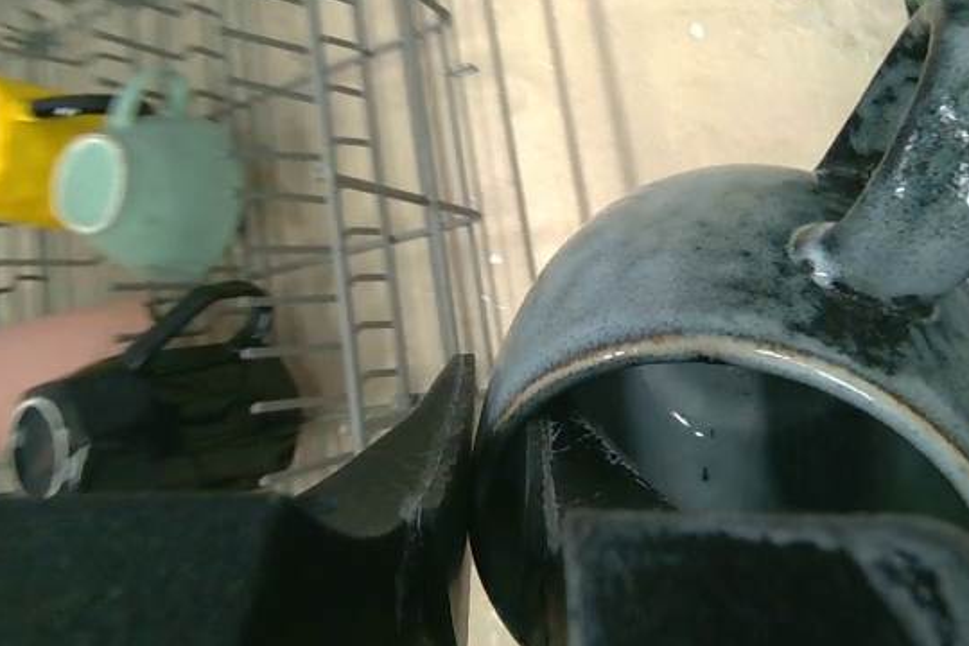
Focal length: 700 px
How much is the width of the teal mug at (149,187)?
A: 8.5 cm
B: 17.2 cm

A

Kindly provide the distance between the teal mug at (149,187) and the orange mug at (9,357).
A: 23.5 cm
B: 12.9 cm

B

